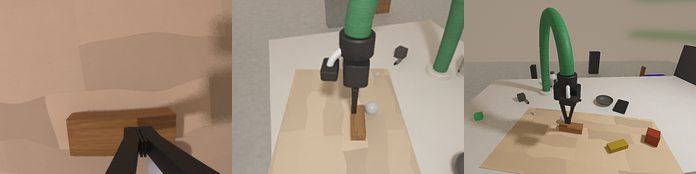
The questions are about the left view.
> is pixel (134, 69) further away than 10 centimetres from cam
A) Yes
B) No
A
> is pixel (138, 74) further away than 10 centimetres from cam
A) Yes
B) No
A
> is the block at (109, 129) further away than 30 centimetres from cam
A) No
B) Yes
A
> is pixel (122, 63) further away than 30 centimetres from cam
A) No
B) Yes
A
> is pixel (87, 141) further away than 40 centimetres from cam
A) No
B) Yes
A
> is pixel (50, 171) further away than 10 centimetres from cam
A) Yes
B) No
A
